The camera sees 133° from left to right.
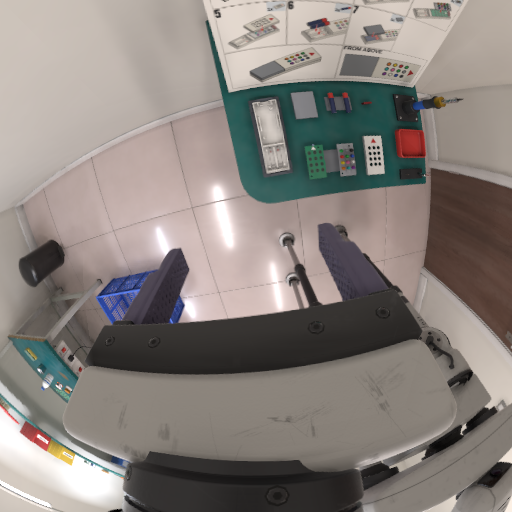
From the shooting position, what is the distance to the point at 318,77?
1.031 feet

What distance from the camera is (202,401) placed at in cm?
4.3

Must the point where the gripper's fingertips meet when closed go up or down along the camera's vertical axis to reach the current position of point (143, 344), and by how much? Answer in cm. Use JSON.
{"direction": "down", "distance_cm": 3.5}

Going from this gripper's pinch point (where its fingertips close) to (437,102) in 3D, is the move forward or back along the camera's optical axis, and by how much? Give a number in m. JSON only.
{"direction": "forward", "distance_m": 0.080}

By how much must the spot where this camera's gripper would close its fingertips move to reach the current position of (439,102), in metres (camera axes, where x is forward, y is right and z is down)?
(0.075, 0.335, -0.271)

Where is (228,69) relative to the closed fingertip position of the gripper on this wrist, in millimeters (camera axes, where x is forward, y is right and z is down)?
(125, -42, -310)

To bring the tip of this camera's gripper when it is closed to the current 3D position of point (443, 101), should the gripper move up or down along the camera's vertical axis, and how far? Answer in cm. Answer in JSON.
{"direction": "up", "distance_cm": 27.1}

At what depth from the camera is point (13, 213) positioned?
1.02 meters

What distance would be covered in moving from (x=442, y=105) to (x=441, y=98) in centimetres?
1.4

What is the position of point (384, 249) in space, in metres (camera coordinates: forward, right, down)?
(1.372, 0.904, -0.046)

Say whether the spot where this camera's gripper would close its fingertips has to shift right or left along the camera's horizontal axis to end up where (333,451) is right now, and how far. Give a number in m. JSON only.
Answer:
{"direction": "right", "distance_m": 0.019}

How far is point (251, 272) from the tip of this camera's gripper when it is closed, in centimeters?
127.6

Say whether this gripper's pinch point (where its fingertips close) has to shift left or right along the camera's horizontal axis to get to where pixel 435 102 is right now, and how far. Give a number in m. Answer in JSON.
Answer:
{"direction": "right", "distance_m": 0.334}

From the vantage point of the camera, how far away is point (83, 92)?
14.01 inches

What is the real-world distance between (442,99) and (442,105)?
12mm

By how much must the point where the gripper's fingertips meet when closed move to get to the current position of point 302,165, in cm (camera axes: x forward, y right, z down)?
(25.4, 9.7, -17.4)

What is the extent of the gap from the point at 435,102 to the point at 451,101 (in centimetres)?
3.9

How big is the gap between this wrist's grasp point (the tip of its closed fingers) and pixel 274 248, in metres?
1.21

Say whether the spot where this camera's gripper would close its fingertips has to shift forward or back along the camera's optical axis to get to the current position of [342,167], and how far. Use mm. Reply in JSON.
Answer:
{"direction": "forward", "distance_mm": 237}

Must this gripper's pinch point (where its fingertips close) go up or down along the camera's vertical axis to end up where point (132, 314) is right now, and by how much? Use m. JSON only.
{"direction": "down", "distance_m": 0.034}
